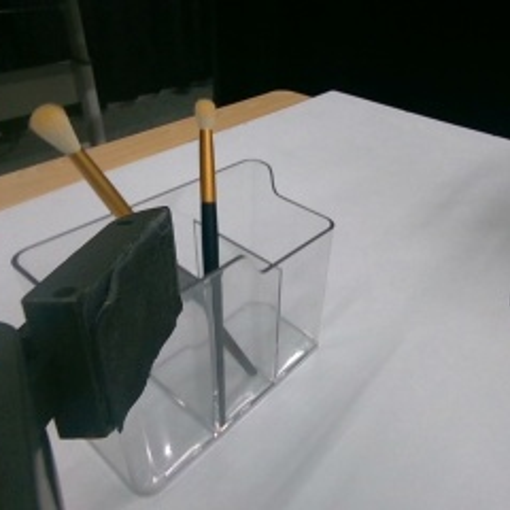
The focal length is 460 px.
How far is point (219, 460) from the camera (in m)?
0.218
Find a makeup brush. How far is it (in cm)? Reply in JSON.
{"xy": [49, 122], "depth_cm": 16.5}
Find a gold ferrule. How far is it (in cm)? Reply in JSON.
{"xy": [111, 198], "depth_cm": 18.7}
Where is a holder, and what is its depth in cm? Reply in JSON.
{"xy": [243, 338], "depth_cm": 20.3}
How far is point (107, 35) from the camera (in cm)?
212.2
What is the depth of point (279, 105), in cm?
68.7
